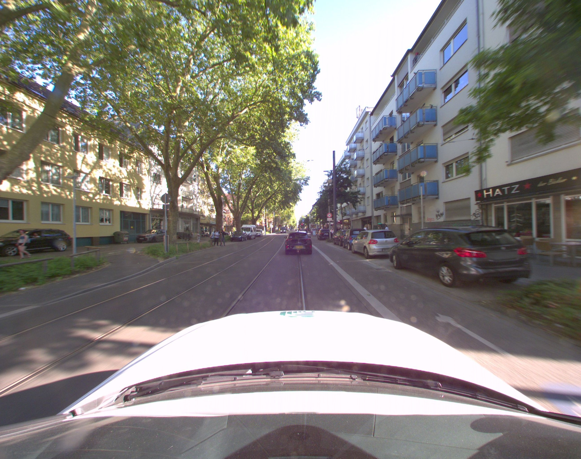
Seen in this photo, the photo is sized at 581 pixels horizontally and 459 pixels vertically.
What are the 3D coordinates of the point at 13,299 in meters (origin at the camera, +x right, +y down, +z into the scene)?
(-7.00, 1.77, 5.42)

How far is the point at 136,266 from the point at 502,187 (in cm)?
1760

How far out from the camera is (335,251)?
49.8 ft

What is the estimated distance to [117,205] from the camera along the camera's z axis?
25.7 m

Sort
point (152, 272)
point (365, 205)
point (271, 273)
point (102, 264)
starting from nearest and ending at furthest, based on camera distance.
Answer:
point (271, 273) → point (152, 272) → point (102, 264) → point (365, 205)

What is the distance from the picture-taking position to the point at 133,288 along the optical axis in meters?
6.09

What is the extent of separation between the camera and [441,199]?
16.0 metres

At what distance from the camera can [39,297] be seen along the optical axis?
5.51 meters

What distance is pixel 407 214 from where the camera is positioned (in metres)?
20.2

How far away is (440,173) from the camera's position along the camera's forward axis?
52.7 ft

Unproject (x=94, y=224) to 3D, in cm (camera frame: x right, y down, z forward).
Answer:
(-2093, -40, 2269)

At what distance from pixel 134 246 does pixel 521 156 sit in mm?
30347

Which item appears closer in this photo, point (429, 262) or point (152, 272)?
point (429, 262)

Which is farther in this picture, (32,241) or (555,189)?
(32,241)

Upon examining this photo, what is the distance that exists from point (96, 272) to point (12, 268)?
95.2 inches

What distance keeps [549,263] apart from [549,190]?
3.66 m

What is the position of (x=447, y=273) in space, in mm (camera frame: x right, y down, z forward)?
(4069, 1193, 5787)

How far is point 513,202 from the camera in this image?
10.7 metres

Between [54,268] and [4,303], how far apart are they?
3244mm

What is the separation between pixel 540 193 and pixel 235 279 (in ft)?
41.9

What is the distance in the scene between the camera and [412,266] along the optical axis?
292 inches

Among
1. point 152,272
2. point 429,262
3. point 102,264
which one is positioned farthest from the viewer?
point 102,264
